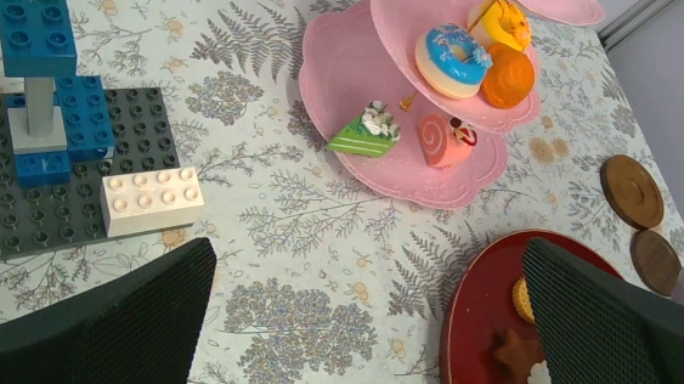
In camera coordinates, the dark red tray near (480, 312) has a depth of 51.0 cm.
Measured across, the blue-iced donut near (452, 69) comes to 6.6 cm.
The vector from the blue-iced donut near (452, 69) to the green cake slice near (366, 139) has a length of 10.5 cm.
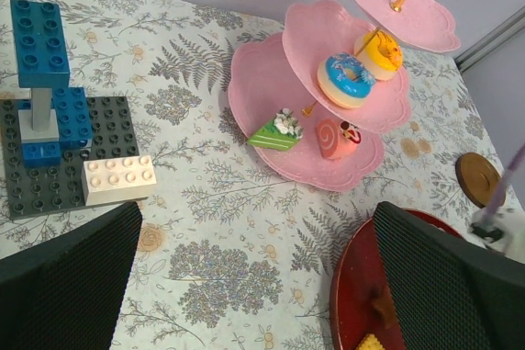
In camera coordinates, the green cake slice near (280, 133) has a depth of 49.7 cm.
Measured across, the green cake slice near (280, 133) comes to 5.7 cm.
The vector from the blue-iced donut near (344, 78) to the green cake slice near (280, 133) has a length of 10.6 cm.
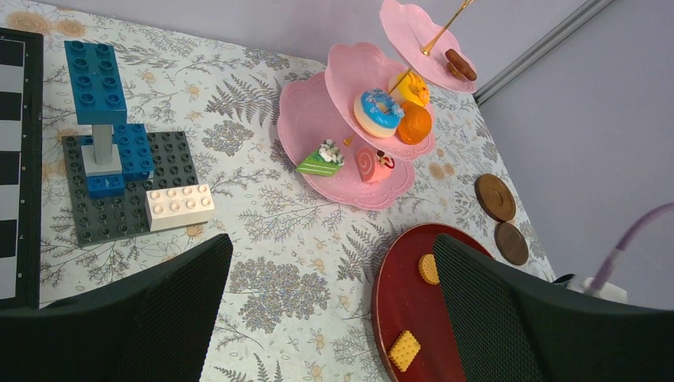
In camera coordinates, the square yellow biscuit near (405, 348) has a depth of 45.9 cm.
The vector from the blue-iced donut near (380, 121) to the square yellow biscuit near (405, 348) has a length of 30.4 cm.
